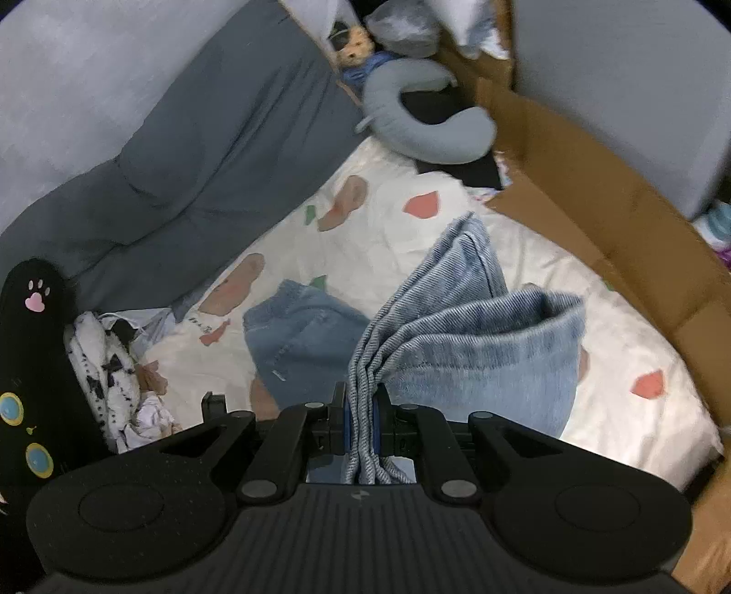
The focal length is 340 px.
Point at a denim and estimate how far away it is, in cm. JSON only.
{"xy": [303, 335], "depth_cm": 61.7}
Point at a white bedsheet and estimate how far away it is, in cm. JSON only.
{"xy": [638, 411], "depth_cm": 40.8}
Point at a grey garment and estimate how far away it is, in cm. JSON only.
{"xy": [255, 124], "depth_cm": 58.2}
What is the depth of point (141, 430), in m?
0.584
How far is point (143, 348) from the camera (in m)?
0.720
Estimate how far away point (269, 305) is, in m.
0.641
